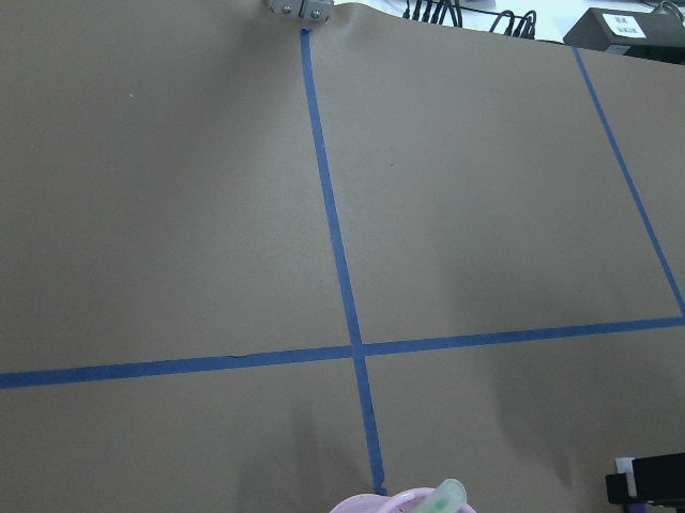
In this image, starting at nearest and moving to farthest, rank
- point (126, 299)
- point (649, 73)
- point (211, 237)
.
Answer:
1. point (126, 299)
2. point (211, 237)
3. point (649, 73)

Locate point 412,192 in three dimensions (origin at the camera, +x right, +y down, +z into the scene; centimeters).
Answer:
(7.1, -6.6, 50.1)

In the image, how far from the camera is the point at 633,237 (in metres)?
0.575

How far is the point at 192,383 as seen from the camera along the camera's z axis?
1.196 ft

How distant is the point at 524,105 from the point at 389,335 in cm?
36.2

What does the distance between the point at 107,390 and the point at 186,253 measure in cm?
11.8

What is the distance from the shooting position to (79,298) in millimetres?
364

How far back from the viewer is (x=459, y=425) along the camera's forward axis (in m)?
0.415

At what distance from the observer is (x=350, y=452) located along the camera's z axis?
379 mm

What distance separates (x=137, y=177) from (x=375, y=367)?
254mm

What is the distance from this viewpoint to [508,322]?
1.553ft

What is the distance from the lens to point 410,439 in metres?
0.397

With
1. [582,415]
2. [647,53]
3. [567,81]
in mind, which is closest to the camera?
[582,415]

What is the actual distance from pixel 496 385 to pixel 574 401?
83 millimetres

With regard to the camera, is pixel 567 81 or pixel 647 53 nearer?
pixel 567 81

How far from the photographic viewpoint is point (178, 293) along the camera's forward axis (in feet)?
1.273

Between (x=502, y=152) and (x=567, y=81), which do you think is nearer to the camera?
(x=502, y=152)

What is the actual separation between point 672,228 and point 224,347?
55.1 cm

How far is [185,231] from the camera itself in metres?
0.410

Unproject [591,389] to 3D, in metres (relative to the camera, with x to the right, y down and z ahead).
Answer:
(0.236, 0.125, 0.471)

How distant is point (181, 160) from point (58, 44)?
0.157 m

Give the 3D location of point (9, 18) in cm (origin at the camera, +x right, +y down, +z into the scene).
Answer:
(-29.7, -21.4, 43.9)

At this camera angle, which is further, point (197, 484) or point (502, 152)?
point (502, 152)
